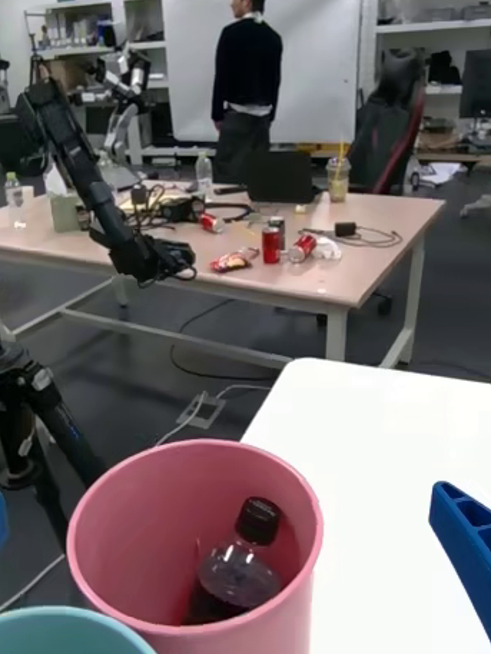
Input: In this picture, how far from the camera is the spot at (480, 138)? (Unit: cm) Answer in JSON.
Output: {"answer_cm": 365.8}
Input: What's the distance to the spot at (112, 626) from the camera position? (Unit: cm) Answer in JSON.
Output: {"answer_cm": 29.2}
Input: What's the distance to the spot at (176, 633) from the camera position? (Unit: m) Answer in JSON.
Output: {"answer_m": 0.288}
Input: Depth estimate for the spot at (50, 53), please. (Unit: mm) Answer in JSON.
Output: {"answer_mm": 6934}
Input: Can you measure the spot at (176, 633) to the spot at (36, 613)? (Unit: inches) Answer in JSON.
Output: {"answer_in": 3.1}
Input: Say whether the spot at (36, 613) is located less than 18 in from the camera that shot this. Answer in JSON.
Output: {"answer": true}
